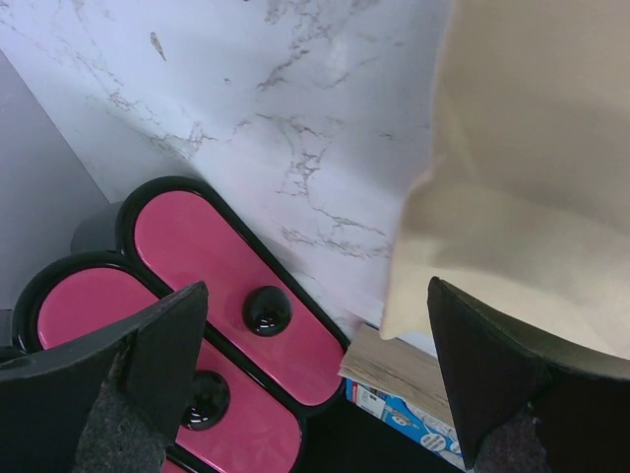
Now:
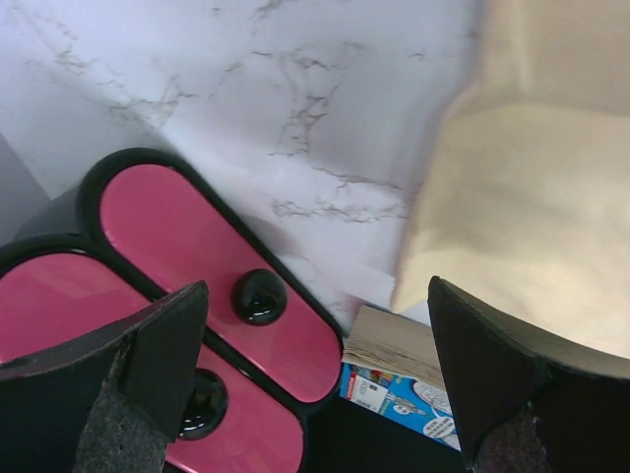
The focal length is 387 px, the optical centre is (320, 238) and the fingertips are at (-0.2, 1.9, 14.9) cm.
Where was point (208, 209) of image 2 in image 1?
[228, 229]
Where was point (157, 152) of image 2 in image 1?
[186, 179]
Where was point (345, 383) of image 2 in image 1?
[349, 390]
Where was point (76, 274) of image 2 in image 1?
[111, 285]
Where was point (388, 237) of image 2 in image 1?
[379, 272]
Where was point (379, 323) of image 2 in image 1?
[372, 343]
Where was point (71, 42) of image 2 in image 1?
[119, 87]
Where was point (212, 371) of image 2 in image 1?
[218, 373]
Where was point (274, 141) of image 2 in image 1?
[279, 182]
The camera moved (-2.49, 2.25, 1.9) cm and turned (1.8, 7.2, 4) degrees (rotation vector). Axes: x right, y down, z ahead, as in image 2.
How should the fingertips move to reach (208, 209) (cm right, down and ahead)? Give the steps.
Match in image 1: (228, 229)
Lens distortion: small
With the camera's turn undone = (228, 229) rotated by (-1.8, -7.2, -4) degrees = (175, 249)
Parallax in y = 249 - 209 = 40 px
Pixels from centre = 249 - 238 = 11 px
Depth = (focal length * move down - pixels from centre * move ahead) / parallax = (387 * 2.25 - 11 * 1.9) / 40 = (870.75 - 20.9) / 40 = 849.85 / 40 = 21.2 cm
Right of the camera = (x - centre x) * depth / focal length = (208 - 320) * 21.2 / 387 = -6.1 cm
Down from the camera = (y - centre y) * depth / focal length = (209 - 238) * 21.2 / 387 = -1.6 cm
From the fingertips = (right, down, depth) - fingertips = (-6.1, -1.6, 21.2) - (-0.2, 1.9, 14.9) = (-5.9, -3.5, 6.3) cm
If I closed now, would that point be between the fingertips? no
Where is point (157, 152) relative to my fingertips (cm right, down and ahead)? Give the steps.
Match in image 1: (186, 179)
Lens distortion: small
With the camera's turn undone = (186, 179) rotated by (-1.8, -7.2, -4) degrees = (126, 200)
Parallax in y = 200 - 152 = 48 px
Pixels from centre = 200 - 238 = -38 px
Depth = (focal length * move down - pixels from centre * move ahead) / parallax = (387 * 2.25 - (-38) * 1.9) / 48 = (870.75 - (-72.2)) / 48 = 942.95 / 48 = 19.6 cm
Right of the camera = (x - centre x) * depth / focal length = (157 - 320) * 19.6 / 387 = -8.3 cm
Down from the camera = (y - centre y) * depth / focal length = (152 - 238) * 19.6 / 387 = -4.4 cm
From the fingertips = (right, down, depth) - fingertips = (-8.3, -4.4, 19.6) - (-0.2, 1.9, 14.9) = (-8.1, -6.3, 4.7) cm
If I closed now, would that point be between the fingertips? no
